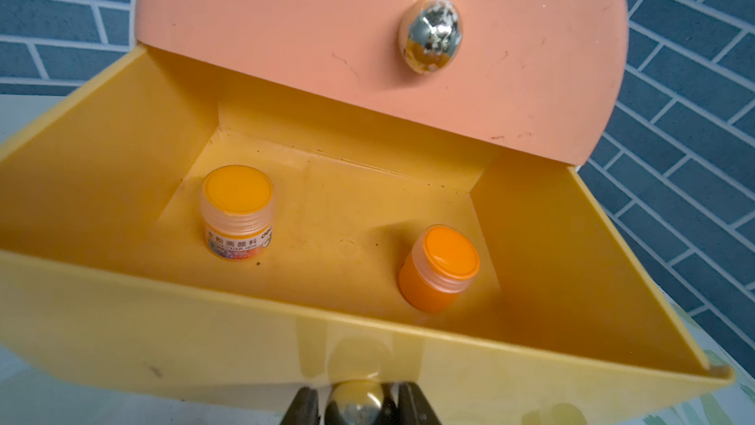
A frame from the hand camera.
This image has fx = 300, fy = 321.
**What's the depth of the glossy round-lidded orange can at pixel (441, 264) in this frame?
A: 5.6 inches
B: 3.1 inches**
A

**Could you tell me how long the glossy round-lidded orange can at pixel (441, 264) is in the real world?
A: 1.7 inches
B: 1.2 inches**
A

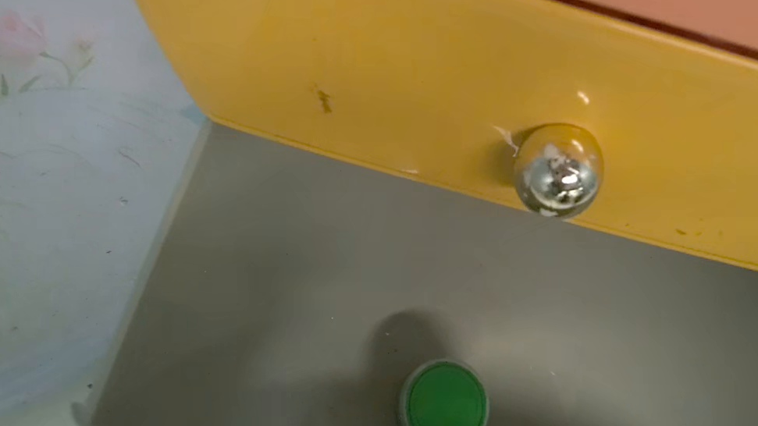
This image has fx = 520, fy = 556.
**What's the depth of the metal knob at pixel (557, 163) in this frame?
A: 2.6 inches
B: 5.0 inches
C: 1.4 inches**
B

